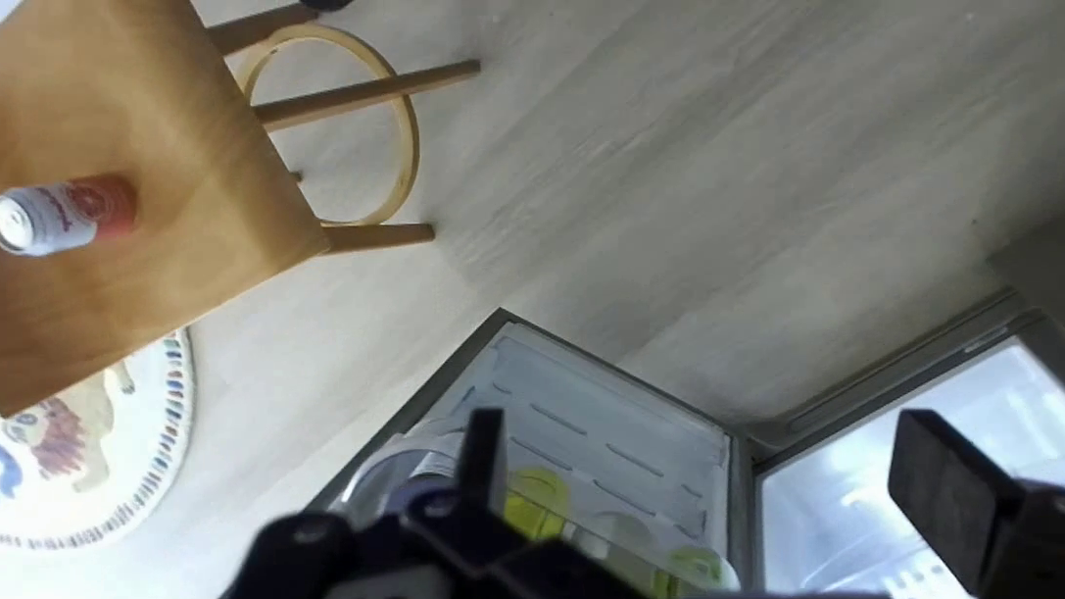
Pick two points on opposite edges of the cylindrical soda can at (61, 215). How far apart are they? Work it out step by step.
Actual size ≈ 6.5 cm
Edges: (57, 184), (66, 249)
Size in the image = √((66 − 57)² + (249 − 184)²) = 66 px
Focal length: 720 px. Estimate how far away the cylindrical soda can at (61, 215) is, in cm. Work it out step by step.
Depth = focal length × actual size / size in the image = 720 × 6.5 / 66 = 70.9 cm
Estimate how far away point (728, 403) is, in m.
1.386
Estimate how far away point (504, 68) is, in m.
1.259
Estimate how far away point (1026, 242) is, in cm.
110.4
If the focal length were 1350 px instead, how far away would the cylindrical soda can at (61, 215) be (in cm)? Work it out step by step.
Depth = focal length × actual size / size in the image = 1350 × 6.5 / 66 = 133.0 cm
